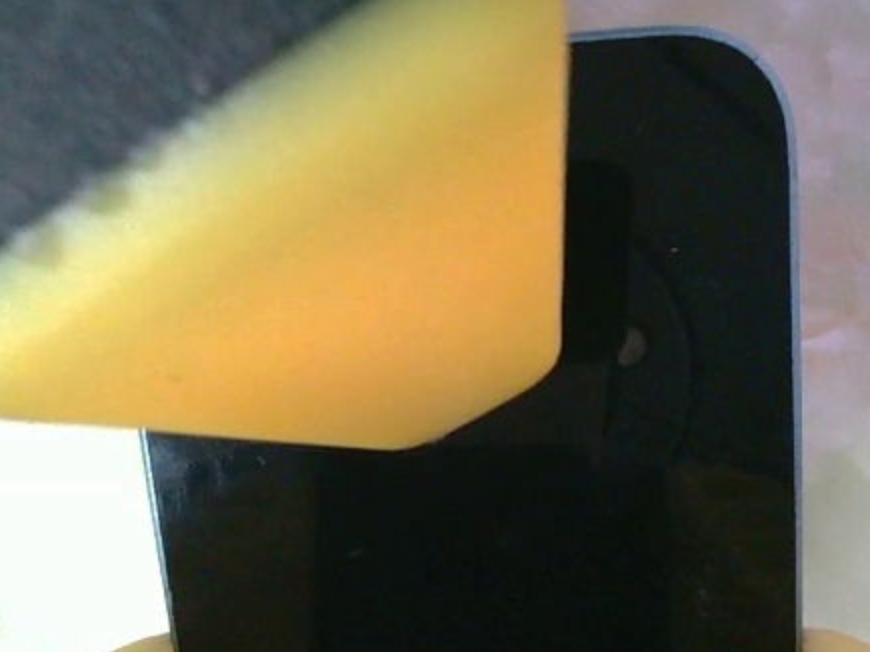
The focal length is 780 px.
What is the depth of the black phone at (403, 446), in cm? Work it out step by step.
Physical size: about 7.0 cm
Edge pixels: (146, 452), (794, 438)
Size in pixels = sqrt((794 - 146)^2 + (452 - 438)^2) = 648 px
Distance from the camera = focal length * physical size / size in pixels = 780 * 7.0 / 648 = 8.4 cm
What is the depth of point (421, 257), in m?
0.043
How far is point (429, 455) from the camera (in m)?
0.083
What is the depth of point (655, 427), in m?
0.082
